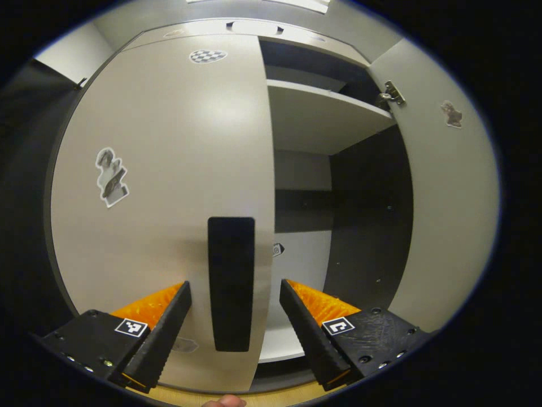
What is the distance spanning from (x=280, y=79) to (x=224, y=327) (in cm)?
46.9

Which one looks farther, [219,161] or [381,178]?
[381,178]

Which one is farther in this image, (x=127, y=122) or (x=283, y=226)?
(x=283, y=226)

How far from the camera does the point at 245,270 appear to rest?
9.9cm

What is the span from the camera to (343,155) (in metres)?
0.42

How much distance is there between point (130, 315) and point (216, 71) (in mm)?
249

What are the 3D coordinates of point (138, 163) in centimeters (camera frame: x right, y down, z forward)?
(-10.6, -3.9, 11.4)

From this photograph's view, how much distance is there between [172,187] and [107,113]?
4.98 inches

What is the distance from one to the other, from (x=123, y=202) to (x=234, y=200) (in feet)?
0.30

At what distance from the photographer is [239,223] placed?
0.10 metres

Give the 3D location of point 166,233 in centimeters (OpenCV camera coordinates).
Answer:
(-7.8, 2.6, 11.8)

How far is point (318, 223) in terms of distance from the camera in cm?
46.9

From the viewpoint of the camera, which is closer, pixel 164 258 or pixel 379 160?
pixel 164 258

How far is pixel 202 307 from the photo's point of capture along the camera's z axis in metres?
0.12

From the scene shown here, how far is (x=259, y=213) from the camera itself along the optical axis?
0.14 meters

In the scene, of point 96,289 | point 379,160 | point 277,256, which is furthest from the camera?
point 277,256

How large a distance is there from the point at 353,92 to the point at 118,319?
1.666 ft

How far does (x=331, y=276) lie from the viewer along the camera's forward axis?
45.0cm

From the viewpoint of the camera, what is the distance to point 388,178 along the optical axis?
278 mm

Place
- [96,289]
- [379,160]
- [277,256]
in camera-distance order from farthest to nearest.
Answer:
1. [277,256]
2. [379,160]
3. [96,289]

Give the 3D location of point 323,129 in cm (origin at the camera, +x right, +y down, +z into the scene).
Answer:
(10.4, -15.4, 30.3)

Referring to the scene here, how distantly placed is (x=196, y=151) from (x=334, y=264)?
45.8cm

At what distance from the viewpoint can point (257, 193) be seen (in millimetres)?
138
